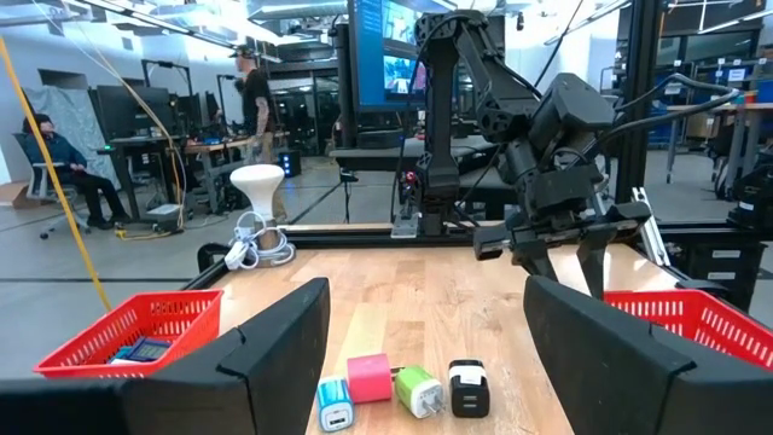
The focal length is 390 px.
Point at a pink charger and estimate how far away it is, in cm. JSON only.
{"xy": [368, 367], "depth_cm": 37.0}
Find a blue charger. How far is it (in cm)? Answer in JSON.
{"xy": [333, 399], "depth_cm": 34.0}
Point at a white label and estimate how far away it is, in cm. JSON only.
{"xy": [720, 254], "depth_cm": 70.6}
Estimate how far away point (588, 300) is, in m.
0.086
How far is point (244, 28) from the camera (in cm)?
518.0
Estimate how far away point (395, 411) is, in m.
0.350
